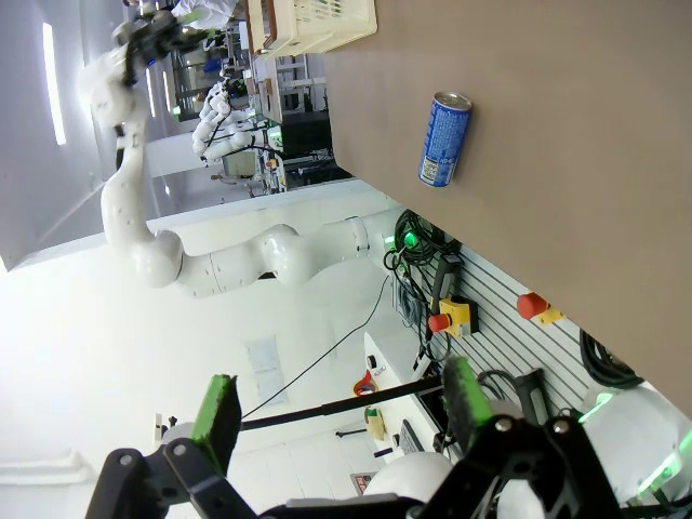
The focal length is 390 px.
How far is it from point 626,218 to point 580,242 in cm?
6.9

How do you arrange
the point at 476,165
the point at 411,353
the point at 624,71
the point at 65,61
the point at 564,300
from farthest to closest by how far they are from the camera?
the point at 65,61 → the point at 411,353 → the point at 476,165 → the point at 564,300 → the point at 624,71

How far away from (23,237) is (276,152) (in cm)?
190.5

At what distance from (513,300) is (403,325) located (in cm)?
64.2

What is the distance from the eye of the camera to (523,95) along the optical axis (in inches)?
14.78

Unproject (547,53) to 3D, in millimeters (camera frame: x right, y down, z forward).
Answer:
(209, -220, 321)

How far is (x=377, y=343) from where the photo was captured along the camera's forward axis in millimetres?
1274

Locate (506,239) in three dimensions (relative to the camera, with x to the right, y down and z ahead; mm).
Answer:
(211, -36, 479)

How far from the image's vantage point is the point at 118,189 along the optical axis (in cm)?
79.2

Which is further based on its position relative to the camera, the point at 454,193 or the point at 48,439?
the point at 48,439

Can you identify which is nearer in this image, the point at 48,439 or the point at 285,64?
the point at 48,439

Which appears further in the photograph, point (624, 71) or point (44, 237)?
point (44, 237)

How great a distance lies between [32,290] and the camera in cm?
165.1

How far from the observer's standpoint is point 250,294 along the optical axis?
2.032 m

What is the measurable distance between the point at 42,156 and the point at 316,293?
2.273m

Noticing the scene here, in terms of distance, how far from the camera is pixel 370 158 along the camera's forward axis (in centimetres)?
86.4

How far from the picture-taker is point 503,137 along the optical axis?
432mm

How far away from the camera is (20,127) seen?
1.845m

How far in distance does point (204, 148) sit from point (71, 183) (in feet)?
3.966

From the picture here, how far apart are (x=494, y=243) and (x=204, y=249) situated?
5.364 ft

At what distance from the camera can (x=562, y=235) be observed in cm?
37.8

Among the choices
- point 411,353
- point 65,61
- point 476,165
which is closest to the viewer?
point 476,165

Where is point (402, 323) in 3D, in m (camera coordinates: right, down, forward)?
(0.202, 0.197, 1.339)
